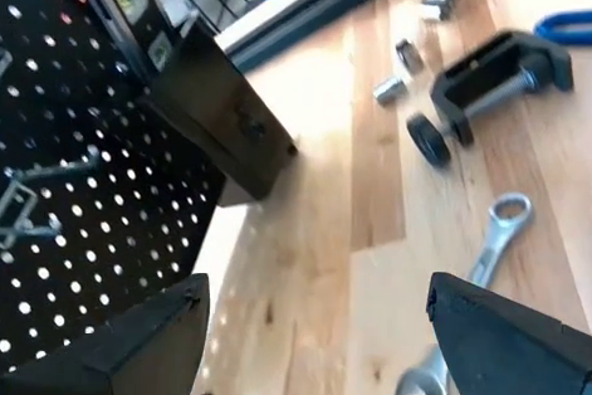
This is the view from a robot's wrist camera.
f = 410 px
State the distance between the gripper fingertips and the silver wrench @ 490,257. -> I estimate 16 centimetres.
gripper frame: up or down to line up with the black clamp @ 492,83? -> It's up in the gripper's frame.
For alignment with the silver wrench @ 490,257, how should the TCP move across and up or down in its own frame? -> Go 11 centimetres right and 4 centimetres down.
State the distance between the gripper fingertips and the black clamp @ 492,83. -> I estimate 24 centimetres.
